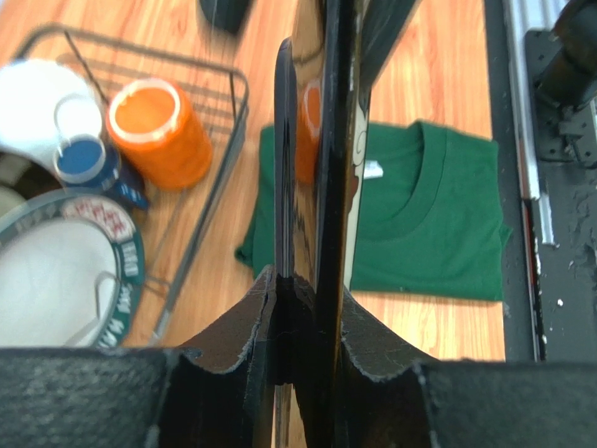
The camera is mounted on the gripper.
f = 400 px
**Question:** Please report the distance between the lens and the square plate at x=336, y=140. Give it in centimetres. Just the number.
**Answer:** 6.7

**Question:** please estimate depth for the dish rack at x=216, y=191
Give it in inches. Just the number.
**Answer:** 18.5

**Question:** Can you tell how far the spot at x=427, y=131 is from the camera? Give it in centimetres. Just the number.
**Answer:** 45.6

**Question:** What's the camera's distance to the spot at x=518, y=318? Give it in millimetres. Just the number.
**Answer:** 421

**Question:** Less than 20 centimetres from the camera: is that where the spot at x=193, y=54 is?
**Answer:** No.

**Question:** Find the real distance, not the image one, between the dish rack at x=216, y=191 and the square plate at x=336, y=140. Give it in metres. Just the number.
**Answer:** 0.417

